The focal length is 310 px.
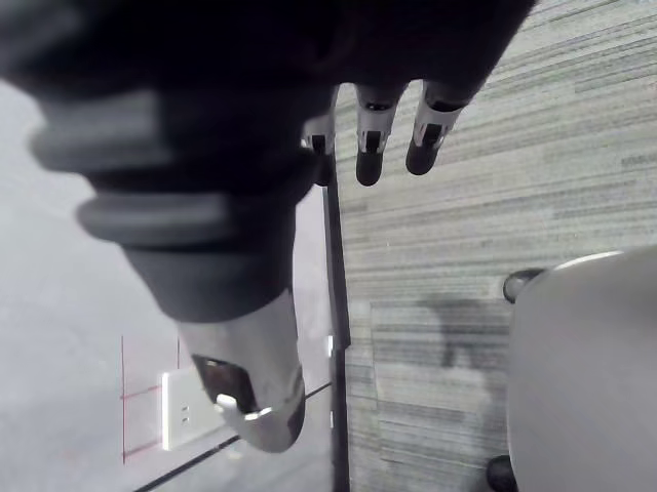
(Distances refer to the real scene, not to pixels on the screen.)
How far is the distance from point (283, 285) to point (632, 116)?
0.708 m

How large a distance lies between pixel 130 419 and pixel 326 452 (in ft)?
1.404

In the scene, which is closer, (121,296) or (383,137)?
(383,137)

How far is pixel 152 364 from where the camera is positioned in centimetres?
33.9

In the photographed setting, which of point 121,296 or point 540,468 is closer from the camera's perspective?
point 540,468

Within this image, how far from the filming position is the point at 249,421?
0.070 meters

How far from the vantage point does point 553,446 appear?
0.501 feet

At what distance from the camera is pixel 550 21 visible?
0.563m

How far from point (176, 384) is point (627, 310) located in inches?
15.76

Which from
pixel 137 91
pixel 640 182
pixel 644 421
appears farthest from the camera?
pixel 640 182

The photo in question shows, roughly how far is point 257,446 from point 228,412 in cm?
1.6

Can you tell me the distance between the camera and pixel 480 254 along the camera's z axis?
1.921 ft

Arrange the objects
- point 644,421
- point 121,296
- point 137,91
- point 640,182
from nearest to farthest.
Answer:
point 137,91 → point 644,421 → point 121,296 → point 640,182

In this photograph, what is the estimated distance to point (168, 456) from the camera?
13.35 inches

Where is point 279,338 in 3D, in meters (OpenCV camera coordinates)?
(-0.009, 0.018, 0.067)

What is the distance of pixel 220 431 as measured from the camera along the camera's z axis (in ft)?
1.314

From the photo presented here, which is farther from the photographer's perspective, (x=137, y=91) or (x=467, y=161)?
(x=467, y=161)

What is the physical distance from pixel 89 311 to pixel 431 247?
1.851 feet

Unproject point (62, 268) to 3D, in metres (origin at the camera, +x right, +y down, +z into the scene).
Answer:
(-0.233, 0.011, 0.279)

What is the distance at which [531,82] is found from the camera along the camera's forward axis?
1.872 feet

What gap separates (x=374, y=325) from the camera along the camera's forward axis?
0.679m

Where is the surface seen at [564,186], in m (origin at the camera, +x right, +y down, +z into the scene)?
(0.419, -0.121, 0.531)

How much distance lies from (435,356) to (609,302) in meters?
0.486
